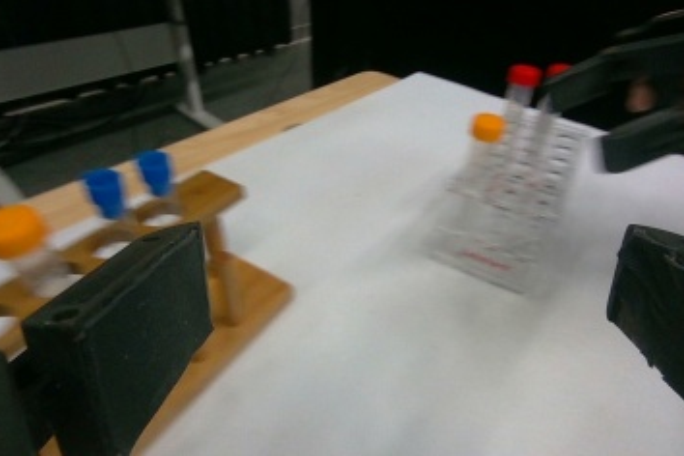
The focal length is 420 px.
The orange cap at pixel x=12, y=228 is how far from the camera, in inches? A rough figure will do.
6
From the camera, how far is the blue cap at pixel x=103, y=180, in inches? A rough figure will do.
8
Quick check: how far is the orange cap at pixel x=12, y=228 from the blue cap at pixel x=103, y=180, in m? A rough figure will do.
0.04
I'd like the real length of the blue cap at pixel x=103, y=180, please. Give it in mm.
23
